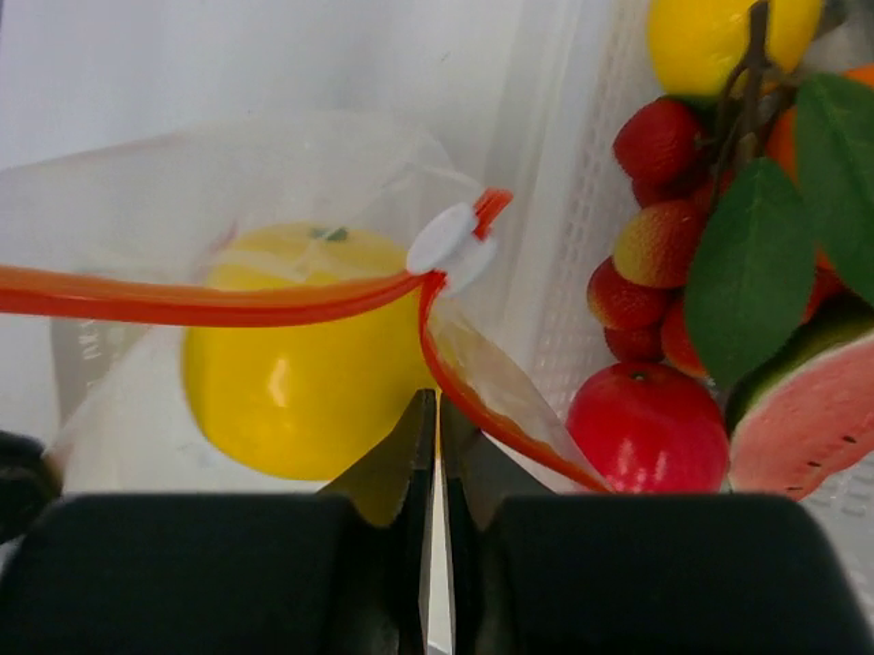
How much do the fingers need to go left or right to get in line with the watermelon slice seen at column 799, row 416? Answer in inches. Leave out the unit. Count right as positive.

6.4

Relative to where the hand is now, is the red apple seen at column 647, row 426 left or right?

right

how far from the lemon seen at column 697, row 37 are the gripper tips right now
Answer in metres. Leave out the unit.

0.179

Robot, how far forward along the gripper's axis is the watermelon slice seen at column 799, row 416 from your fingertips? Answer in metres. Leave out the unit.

0.043

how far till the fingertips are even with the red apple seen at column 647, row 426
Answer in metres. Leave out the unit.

0.041

